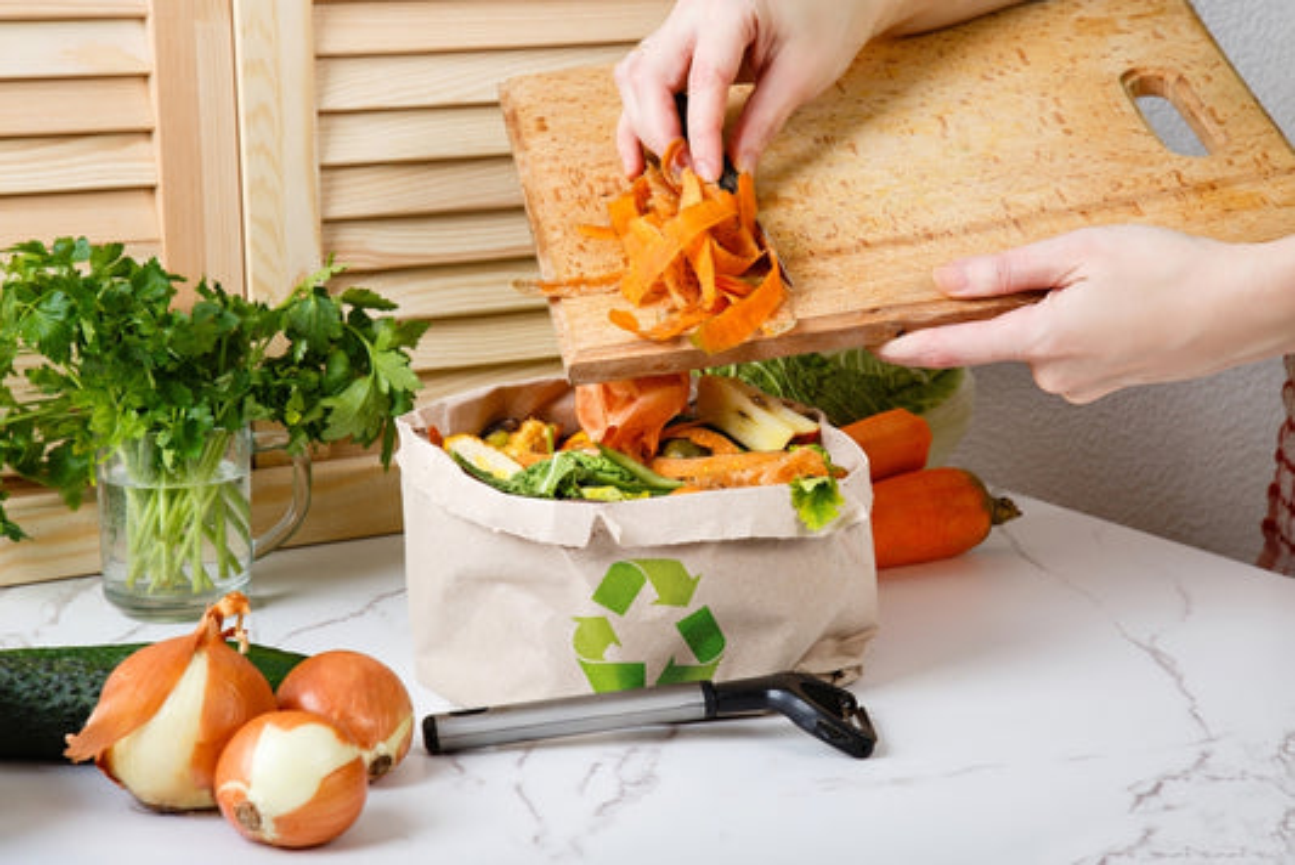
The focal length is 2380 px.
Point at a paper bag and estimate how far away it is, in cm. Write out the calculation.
Position in the image: (620, 574)
Edges: (406, 555), (873, 598)
Size in the image = √((873 − 406)² + (598 − 555)²) = 469 px
True size ≈ 19.2 cm
Distance = focal length × true size ÷ size in the image = 2380 × 19.2 ÷ 469 = 97.4 cm
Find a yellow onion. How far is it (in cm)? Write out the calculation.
Position in the image: (176, 713)
Edges: (120, 783), (249, 606)
Size in the image = √((249 − 120)² + (783 − 606)²) = 219 px
True size ≈ 8.2 cm
Distance = focal length × true size ÷ size in the image = 2380 × 8.2 ÷ 219 = 89.1 cm
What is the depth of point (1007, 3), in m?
1.183
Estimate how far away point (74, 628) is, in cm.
109.8
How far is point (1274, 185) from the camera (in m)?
1.072
